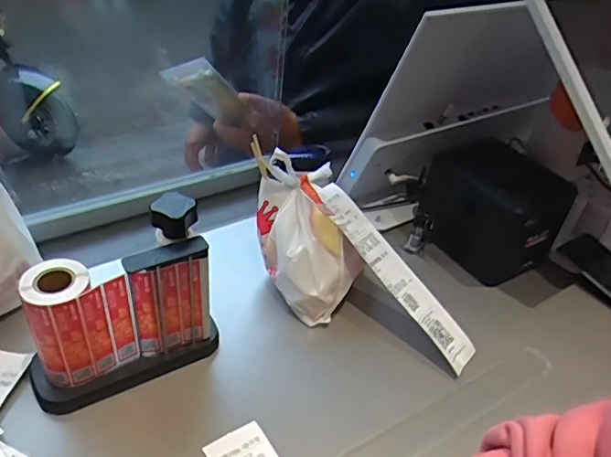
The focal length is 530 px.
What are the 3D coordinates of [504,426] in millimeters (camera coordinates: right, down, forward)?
(120, 120, 322)

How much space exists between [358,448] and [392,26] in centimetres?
65.6

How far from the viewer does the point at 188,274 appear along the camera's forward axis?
0.495 m

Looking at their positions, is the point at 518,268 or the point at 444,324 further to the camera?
the point at 518,268

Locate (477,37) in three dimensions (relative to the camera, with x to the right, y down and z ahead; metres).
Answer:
(0.201, -0.225, 0.625)

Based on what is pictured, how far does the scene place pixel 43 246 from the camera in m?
0.680

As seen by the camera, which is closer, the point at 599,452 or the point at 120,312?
the point at 599,452

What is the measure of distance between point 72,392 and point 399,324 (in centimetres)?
35.7

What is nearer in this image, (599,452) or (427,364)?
(599,452)

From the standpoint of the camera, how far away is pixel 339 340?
0.614m

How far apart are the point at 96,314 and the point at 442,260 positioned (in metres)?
0.455

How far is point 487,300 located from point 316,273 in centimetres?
24.6

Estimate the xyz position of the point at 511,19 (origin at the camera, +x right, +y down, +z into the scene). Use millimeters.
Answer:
(199, -202, 515)

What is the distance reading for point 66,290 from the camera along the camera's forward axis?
451 mm

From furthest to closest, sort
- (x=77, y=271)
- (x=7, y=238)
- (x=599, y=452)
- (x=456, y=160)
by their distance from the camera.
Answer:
(x=456, y=160) > (x=7, y=238) > (x=77, y=271) > (x=599, y=452)

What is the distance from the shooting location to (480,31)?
0.594 metres

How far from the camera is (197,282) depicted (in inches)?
20.03

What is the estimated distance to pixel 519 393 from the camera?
577mm

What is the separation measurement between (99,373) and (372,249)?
0.317 m

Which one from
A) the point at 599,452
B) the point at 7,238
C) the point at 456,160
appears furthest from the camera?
the point at 456,160

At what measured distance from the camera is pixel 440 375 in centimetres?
57.9

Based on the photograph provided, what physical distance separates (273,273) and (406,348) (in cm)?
17.6

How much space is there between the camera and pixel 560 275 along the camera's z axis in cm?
71.6
